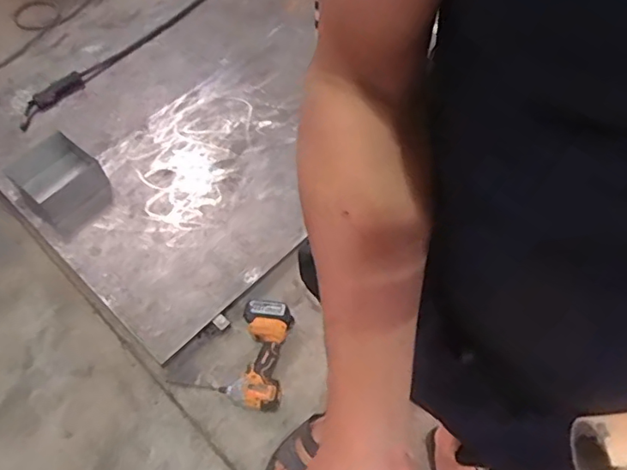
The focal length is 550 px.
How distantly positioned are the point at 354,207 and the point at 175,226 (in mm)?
1292

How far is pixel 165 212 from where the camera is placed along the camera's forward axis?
159.8 centimetres

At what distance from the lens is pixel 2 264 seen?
1.726 meters

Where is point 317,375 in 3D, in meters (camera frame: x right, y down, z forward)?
(0.010, 0.341, 1.329)

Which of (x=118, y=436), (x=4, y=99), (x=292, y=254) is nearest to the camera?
(x=118, y=436)

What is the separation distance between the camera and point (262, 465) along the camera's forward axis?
4.118ft

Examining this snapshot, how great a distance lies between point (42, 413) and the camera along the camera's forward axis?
1.402 metres

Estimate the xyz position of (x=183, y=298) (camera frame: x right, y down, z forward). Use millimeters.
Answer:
(-347, 171, 1462)

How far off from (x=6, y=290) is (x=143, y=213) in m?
0.506

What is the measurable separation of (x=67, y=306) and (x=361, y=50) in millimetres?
1414

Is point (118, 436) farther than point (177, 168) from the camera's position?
No

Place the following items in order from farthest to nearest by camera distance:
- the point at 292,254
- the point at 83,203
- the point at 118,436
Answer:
the point at 83,203
the point at 292,254
the point at 118,436

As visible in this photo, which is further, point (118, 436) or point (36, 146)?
point (36, 146)

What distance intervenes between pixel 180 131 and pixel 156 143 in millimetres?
87

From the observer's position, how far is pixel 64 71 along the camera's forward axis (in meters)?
2.091

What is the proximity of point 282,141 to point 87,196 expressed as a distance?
0.623 meters

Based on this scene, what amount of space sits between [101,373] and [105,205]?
56.0 cm

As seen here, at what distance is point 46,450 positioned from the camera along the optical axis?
4.360 ft

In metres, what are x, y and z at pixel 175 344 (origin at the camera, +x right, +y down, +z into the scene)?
(-0.352, 0.279, 1.393)

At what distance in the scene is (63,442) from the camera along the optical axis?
1.335 metres

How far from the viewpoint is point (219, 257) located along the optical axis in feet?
4.898

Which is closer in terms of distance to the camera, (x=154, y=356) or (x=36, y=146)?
(x=154, y=356)

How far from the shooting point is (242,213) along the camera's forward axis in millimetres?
1576
